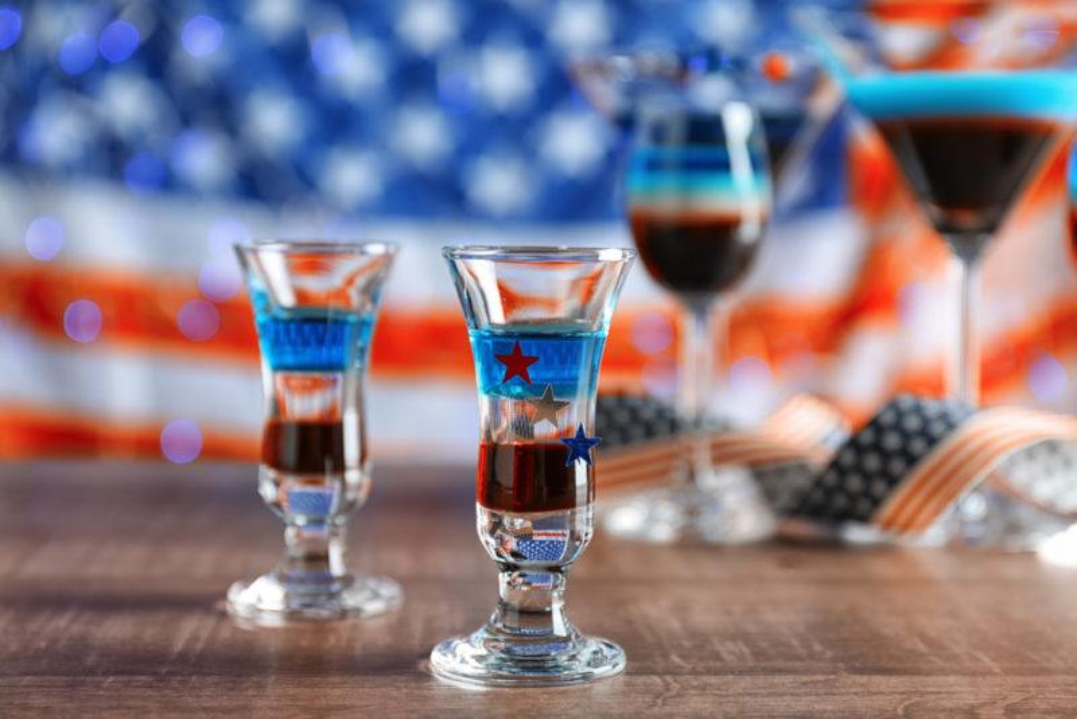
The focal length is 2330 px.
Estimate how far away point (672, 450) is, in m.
0.84
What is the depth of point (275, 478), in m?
0.67
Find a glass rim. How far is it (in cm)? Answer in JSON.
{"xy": [537, 253], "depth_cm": 57.8}
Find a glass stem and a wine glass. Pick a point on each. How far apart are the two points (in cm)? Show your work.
Glass stem: pixel (696, 384), depth ≈ 85.5 cm
Wine glass: pixel (700, 272), depth ≈ 83.4 cm
Difference in the image plane ≈ 4.0 cm
Depth difference = 85.5 − 83.4 = 2.1 cm
Total distance = √(difference in the image plane² + depth difference²) = √(4.0² + 2.1²) = 4.5 cm
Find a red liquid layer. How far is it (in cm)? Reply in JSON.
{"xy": [968, 166], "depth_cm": 81.3}
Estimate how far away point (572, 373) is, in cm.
59.4
